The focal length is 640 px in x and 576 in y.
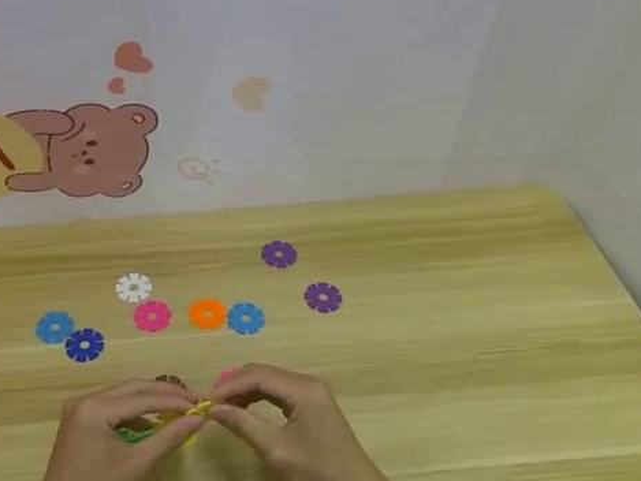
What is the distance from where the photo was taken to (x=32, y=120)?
608 millimetres

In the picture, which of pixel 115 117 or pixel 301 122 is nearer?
pixel 115 117

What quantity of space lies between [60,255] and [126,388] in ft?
1.015

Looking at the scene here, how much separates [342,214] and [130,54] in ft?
1.201

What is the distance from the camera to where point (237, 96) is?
26.48 inches

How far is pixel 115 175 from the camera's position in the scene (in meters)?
0.719

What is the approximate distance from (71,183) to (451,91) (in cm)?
43.9

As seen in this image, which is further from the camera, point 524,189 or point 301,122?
point 524,189

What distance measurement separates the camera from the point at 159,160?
720 mm

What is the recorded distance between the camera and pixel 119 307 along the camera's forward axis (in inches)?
27.90

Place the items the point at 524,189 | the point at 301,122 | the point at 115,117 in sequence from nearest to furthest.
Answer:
the point at 115,117 → the point at 301,122 → the point at 524,189

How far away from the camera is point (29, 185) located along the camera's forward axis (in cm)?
69.2

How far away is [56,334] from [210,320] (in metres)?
0.172

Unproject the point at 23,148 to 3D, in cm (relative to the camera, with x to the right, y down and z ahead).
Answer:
(-31.7, -10.8, 63.3)

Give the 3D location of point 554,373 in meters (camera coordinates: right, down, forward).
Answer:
(0.234, 0.150, 0.750)

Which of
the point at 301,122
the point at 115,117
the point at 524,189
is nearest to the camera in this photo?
the point at 115,117

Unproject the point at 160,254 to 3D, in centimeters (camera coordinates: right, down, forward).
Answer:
(-19.5, 2.1, 76.3)

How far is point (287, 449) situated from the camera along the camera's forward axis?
0.507 m

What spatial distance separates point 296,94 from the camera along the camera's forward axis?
68.4cm

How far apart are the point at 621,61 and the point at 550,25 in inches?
3.45

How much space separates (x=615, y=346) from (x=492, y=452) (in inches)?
7.90

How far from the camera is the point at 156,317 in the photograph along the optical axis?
2.321ft
